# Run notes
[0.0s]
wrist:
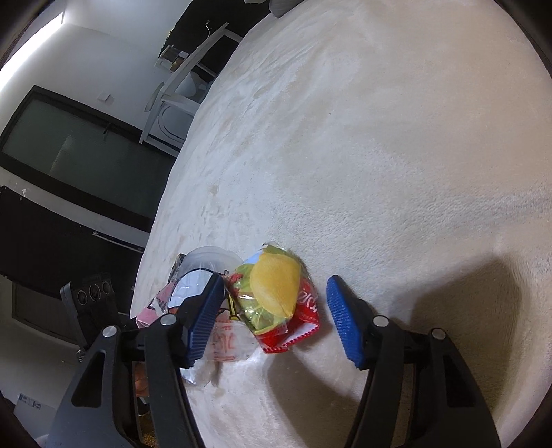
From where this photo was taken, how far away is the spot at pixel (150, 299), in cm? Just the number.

36.4

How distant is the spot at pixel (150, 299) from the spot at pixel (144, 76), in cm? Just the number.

194.1

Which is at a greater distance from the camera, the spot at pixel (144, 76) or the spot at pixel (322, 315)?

spot at pixel (144, 76)

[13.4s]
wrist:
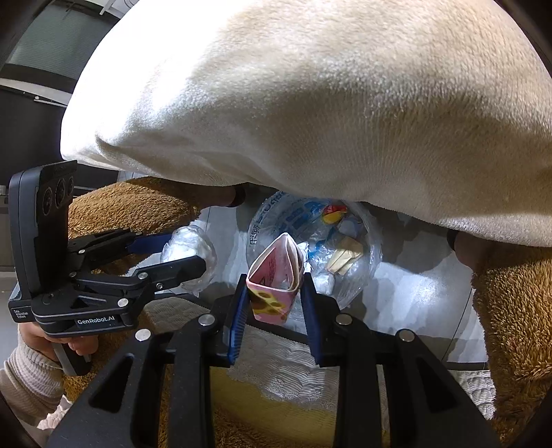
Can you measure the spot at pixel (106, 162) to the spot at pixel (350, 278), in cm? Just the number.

49.7

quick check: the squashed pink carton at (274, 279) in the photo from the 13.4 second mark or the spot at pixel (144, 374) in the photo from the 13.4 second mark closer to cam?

spot at pixel (144, 374) in the photo from the 13.4 second mark

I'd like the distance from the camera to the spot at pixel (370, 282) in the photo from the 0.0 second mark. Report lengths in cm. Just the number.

9.9

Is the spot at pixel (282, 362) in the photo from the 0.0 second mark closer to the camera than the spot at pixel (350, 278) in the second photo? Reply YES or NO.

YES.

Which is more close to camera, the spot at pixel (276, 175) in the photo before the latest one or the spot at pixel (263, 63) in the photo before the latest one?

spot at pixel (276, 175) in the photo before the latest one

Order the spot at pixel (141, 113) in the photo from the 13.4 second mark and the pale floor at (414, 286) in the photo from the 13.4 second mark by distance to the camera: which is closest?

spot at pixel (141, 113) in the photo from the 13.4 second mark

